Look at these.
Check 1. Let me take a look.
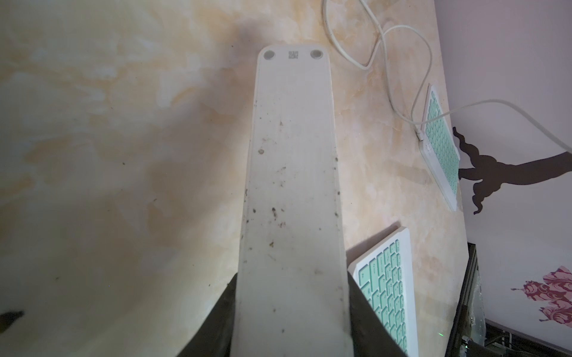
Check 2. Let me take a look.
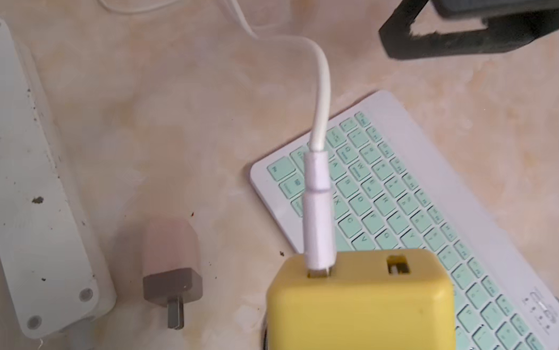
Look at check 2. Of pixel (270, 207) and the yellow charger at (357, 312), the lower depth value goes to the yellow charger at (357, 312).
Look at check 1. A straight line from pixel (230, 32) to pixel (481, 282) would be 948 millimetres long.
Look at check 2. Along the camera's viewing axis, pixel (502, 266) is 258 millimetres out.
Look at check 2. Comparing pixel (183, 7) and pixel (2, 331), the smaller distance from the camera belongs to pixel (2, 331).
